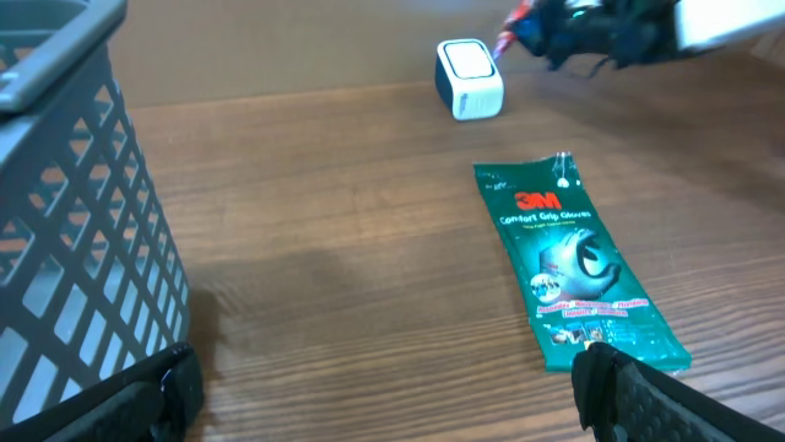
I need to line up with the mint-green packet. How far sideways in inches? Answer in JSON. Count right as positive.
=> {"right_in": 7.6}
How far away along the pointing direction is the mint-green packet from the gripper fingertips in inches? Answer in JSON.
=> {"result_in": 9.9}
